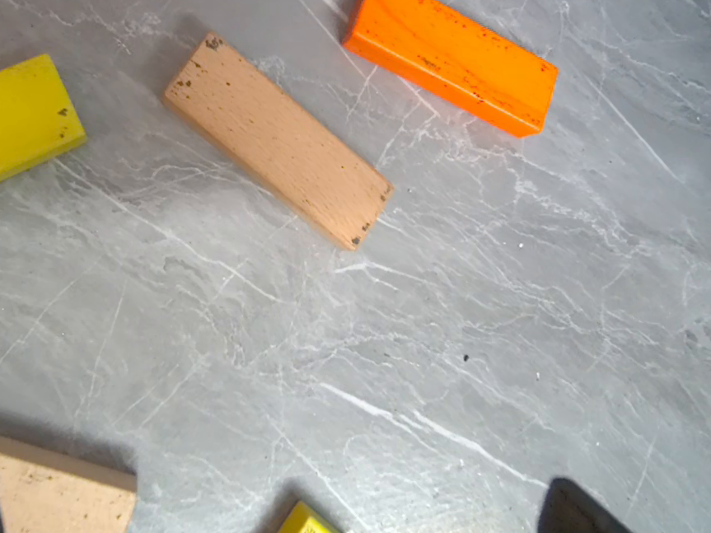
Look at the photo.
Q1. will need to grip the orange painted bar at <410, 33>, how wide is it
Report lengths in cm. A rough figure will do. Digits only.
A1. 3

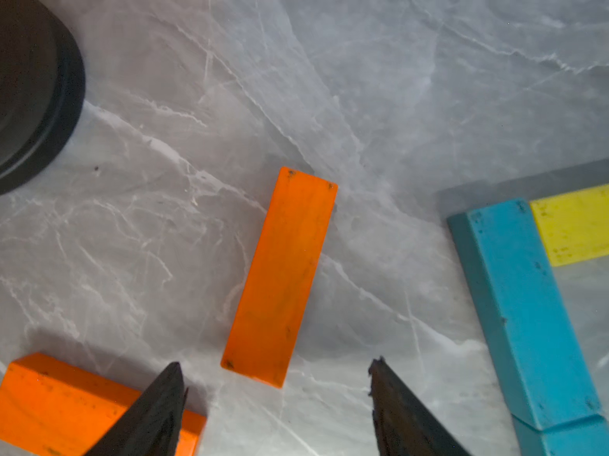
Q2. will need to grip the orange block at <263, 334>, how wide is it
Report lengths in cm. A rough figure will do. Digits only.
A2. 3

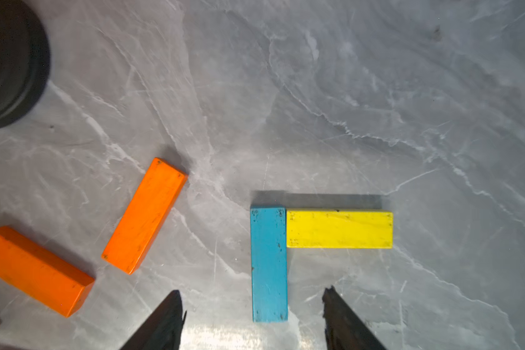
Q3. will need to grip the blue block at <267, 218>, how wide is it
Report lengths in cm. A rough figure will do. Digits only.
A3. 3

